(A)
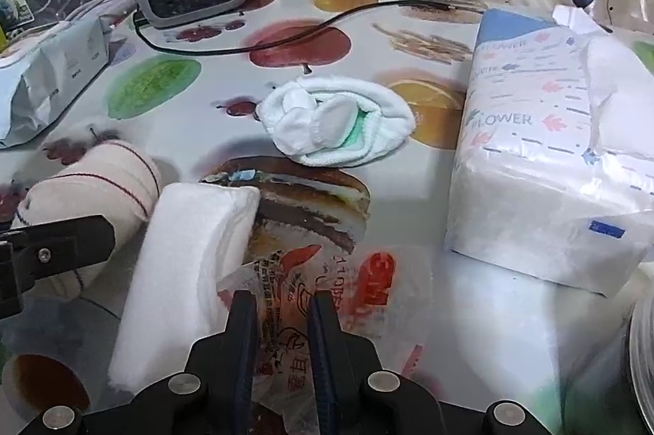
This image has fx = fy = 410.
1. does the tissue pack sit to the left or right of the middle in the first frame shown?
right
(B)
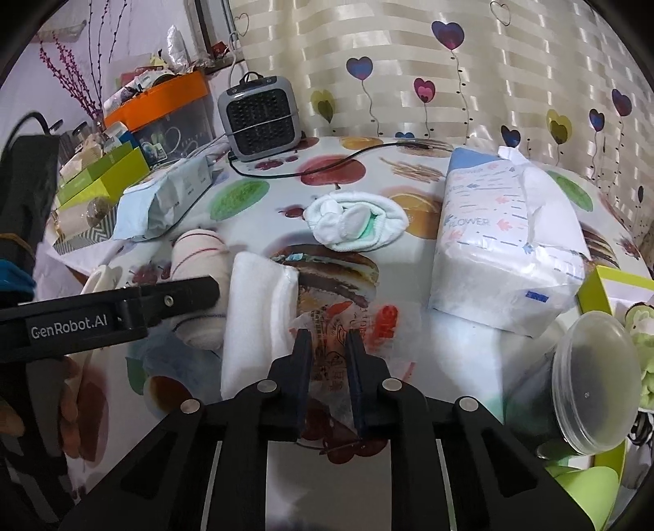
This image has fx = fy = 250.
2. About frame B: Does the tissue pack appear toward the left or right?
right
